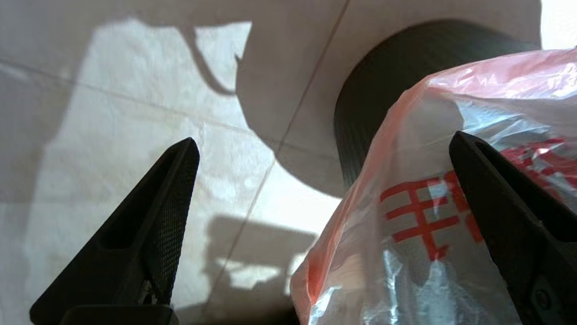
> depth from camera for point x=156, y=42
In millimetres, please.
324 millimetres
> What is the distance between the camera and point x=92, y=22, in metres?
0.313 metres
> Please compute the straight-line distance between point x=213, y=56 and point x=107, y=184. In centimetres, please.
22.1 centimetres
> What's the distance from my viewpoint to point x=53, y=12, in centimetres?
30.5 centimetres
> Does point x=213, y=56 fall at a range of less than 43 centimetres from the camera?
yes
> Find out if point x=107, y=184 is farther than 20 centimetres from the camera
yes
